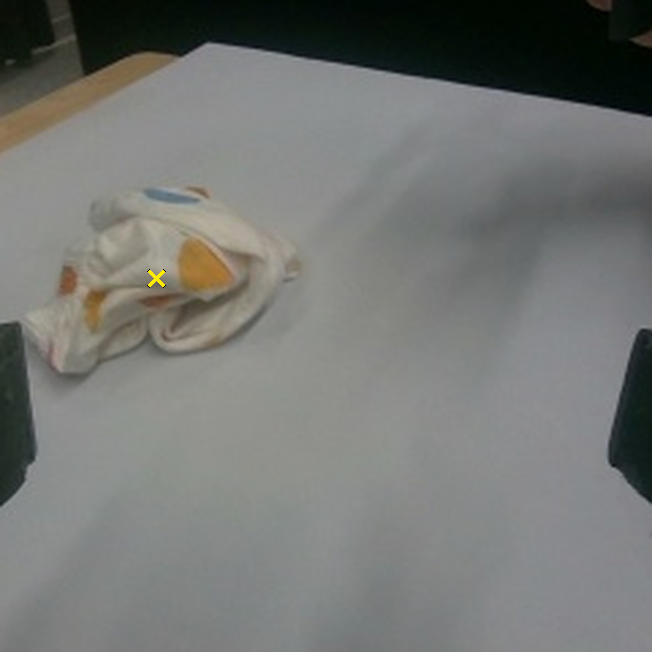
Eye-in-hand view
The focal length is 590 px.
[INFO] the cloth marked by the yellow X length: 12.9 centimetres
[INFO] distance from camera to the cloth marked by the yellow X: 27.6 centimetres
